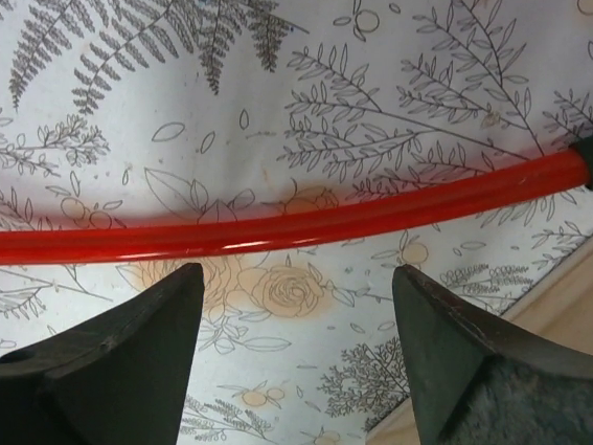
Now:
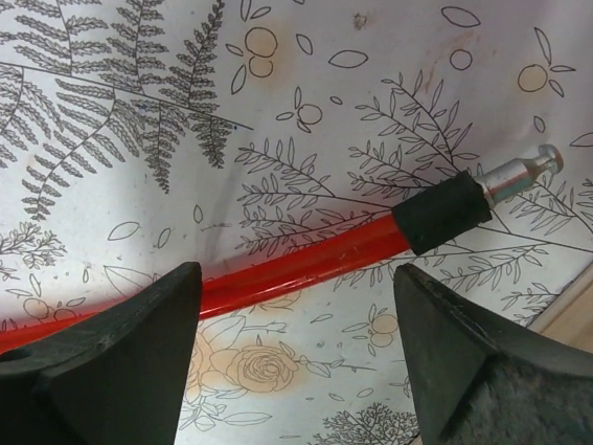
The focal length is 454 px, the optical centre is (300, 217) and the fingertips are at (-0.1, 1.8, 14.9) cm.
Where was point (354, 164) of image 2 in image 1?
[404, 78]
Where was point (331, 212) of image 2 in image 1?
[375, 127]
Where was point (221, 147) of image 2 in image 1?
[275, 49]
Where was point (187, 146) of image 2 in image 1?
[242, 45]
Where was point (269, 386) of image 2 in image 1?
[292, 311]
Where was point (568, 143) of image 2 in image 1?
out of view
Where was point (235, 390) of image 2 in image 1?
[259, 312]
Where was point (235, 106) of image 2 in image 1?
[294, 6]
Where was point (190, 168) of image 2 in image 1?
[242, 69]
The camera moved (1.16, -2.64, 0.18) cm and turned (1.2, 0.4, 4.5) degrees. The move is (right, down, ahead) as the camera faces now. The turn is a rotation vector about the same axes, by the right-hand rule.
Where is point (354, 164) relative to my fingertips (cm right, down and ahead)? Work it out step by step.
Match in image 1: (404, 78)
Lens distortion: small
Corrected for the turn = (404, 78) rotated by (-1.2, -0.4, -4.5) degrees = (389, 81)
Shift in y = 81 − 164 = -83 px
Pixels from centre = 81 − 217 = -136 px
Depth = (focal length × move down − pixels from centre × move ahead) / shift = (454 × (-2.64) − (-136) × 0.18) / (-83) = (-1198.56 − (-24.48)) / (-83) = -1174.08 / (-83) = 14.1 cm
Right of the camera = (x − centre x) × depth / focal length = (354 − 300) × 14.1 / 454 = 1.7 cm
Down from the camera = (y − centre y) × depth / focal length = (164 − 217) × 14.1 / 454 = -1.6 cm
Offset = (right, down, depth) − fingertips = (1.7, -1.6, 14.1) − (-0.1, 1.8, 14.9) = (1.8, -3.4, -0.8) cm
Would the fingertips close on that exact spot? no
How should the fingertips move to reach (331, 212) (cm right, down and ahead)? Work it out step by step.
Match in image 1: (375, 127)
Lens distortion: small
Corrected for the turn = (375, 127) rotated by (-1.2, -0.4, -4.5) degrees = (365, 131)
Shift in y = 131 − 212 = -81 px
Pixels from centre = 131 − 217 = -86 px
Depth = (focal length × move down − pixels from centre × move ahead) / shift = (454 × (-2.64) − (-86) × 0.18) / (-81) = (-1198.56 − (-15.48)) / (-81) = -1183.08 / (-81) = 14.6 cm
Right of the camera = (x − centre x) × depth / focal length = (331 − 300) × 14.6 / 454 = 1.0 cm
Down from the camera = (y − centre y) × depth / focal length = (212 − 217) × 14.6 / 454 = -0.2 cm
Offset = (right, down, depth) − fingertips = (1.0, -0.2, 14.6) − (-0.1, 1.8, 14.9) = (1.1, -2.0, -0.3) cm
Would the fingertips close on that exact spot? maybe
